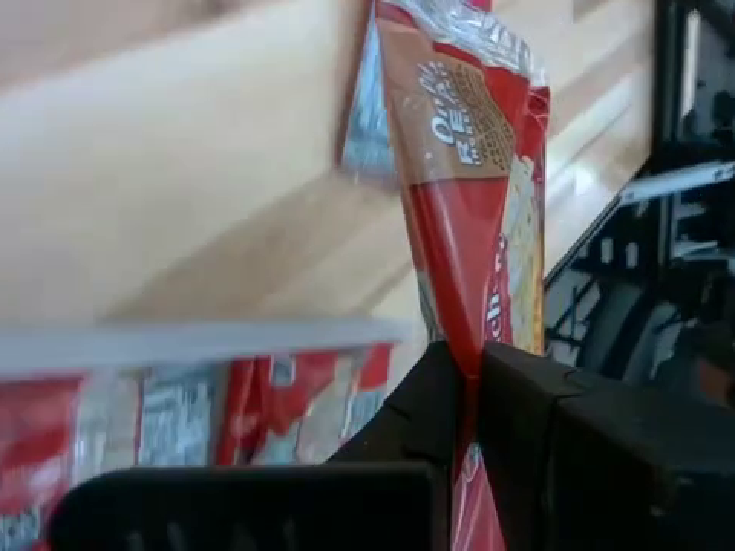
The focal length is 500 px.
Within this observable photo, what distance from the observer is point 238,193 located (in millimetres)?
272

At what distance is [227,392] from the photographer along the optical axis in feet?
0.951

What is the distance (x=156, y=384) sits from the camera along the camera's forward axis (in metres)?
0.261

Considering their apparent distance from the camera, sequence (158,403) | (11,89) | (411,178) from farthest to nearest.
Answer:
(158,403)
(11,89)
(411,178)

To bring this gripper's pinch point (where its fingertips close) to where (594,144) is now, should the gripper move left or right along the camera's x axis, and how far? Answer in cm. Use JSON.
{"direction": "right", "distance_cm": 25.2}

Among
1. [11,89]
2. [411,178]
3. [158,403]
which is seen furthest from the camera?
[158,403]

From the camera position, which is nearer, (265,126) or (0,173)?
(0,173)

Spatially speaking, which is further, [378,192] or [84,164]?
[378,192]

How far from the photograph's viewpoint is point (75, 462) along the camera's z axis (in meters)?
0.239

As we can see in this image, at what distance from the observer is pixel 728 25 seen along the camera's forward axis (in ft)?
1.890

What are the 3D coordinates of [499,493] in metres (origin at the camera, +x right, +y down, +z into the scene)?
(0.021, 0.034, 0.075)

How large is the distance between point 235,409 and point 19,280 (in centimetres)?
12.9

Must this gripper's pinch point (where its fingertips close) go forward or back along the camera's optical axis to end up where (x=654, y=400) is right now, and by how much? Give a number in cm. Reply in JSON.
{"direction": "back", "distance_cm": 4.8}

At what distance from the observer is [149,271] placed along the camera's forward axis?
246 mm

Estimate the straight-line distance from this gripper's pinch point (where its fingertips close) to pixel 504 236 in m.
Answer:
0.032

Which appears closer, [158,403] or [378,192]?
[158,403]

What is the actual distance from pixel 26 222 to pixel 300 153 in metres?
0.140

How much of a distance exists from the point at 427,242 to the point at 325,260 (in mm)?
236

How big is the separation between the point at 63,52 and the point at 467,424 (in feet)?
0.688

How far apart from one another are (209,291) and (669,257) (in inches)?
32.54

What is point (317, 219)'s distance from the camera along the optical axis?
0.318m

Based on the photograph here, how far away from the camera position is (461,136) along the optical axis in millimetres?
111

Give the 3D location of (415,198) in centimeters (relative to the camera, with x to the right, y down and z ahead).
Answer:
(1.0, -1.6, 10.1)

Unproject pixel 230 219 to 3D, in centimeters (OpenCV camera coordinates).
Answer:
(-7.2, -3.0, 27.2)

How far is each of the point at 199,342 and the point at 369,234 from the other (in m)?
0.141

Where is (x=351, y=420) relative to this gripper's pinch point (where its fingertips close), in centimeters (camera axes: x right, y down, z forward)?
(-3.2, 8.6, 25.7)

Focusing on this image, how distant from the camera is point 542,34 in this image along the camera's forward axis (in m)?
0.439
